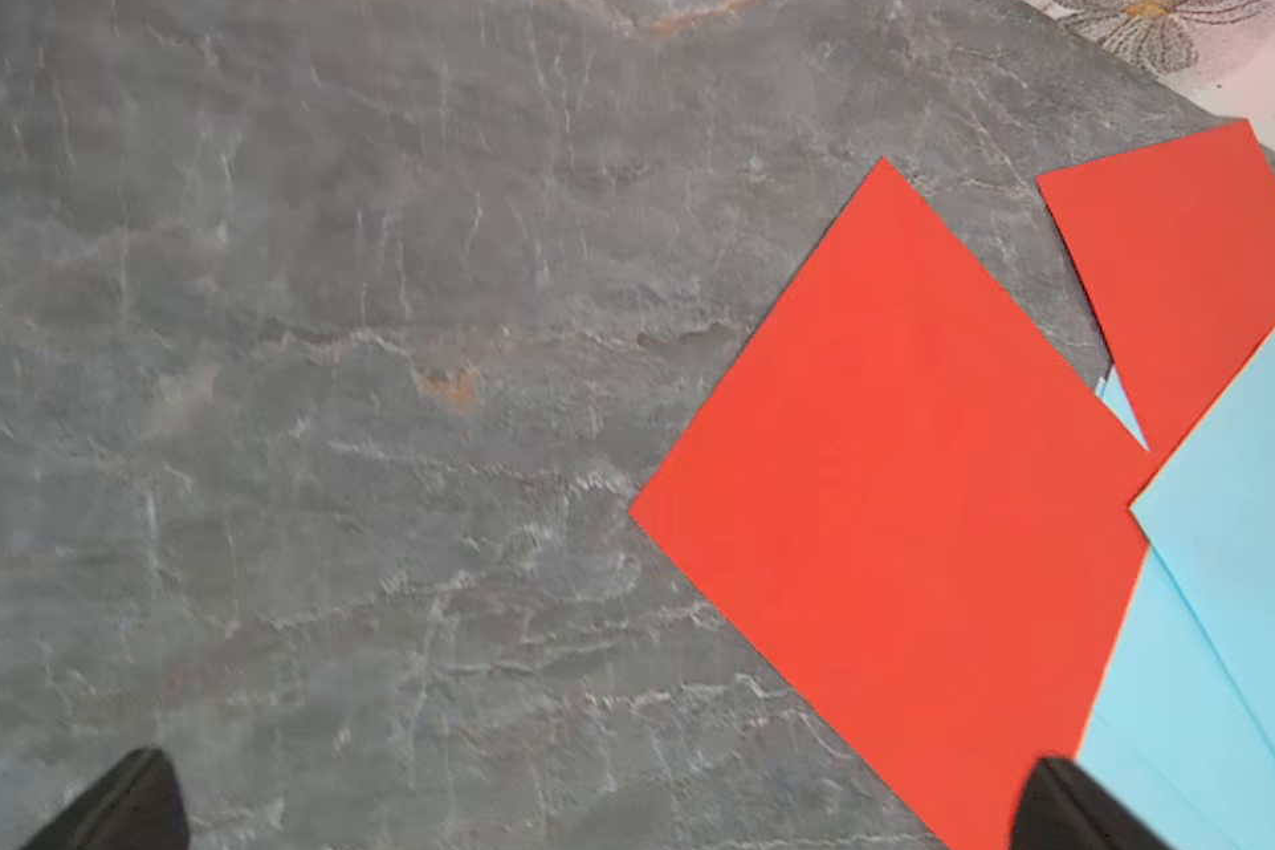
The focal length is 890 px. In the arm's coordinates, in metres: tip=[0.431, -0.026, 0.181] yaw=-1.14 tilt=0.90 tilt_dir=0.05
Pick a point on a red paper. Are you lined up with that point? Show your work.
Red paper: pixel (887, 497)
Spot straight below the gripper: (321, 712)
Offset right in the picture ≈ 0.201 m
Offset up in the picture ≈ 0.065 m
Picture right, in the arm's axes = (cos(yaw), sin(yaw)) = (cos(-1.14), sin(-1.14)) = (0.418, -0.909)
Picture up, in the arm's axes = (-sin(yaw), cos(yaw)) = (0.909, 0.418)
Move = offset right × picture right + offset up × picture up = 0.201 × (0.418, -0.909) + 0.065 × (0.909, 0.418) = (0.143, -0.156) m
Goal = tip + move = (0.431, -0.026) + (0.143, -0.156) = (0.574, -0.182) m
Distance to move = √(0.143² + (-0.156)²) = 0.212 m
Lined up (within 0.02 m)? 0.212 ≥ 0.02, so no
